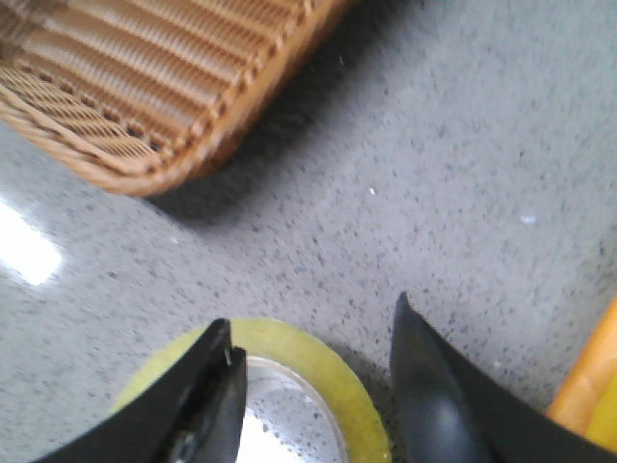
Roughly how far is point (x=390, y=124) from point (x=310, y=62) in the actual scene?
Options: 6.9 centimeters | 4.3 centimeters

6.9 centimeters

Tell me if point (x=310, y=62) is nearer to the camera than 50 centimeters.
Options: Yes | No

Yes

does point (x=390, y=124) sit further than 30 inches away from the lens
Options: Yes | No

No

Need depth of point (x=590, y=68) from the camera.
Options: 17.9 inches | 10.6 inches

10.6 inches

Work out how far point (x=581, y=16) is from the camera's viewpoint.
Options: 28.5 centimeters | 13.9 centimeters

28.5 centimeters

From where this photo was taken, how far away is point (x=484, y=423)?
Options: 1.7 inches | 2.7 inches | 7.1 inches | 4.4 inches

2.7 inches

